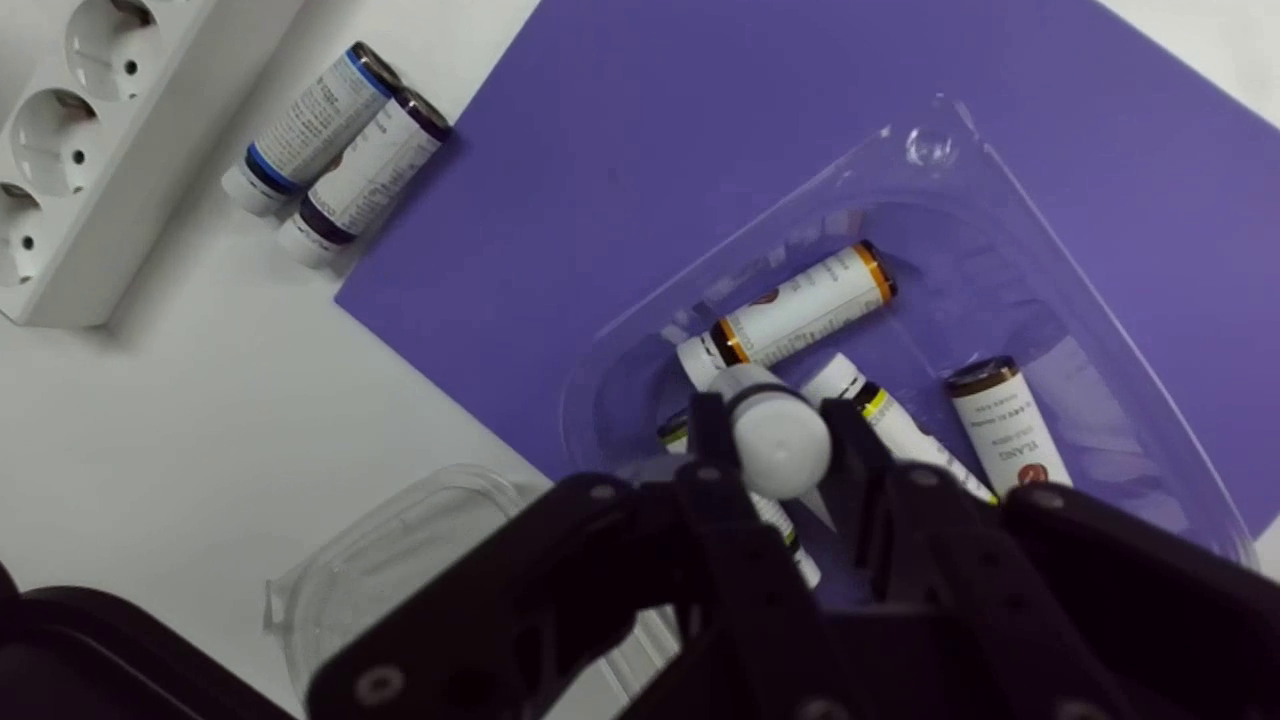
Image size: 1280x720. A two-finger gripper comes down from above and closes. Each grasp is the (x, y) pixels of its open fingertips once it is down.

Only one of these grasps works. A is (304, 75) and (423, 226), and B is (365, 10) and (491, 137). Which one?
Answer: A

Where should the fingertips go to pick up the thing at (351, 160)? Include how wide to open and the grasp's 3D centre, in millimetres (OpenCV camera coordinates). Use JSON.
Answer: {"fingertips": [[278, 90], [415, 245]], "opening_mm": 84, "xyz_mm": [-119, -78, 294]}

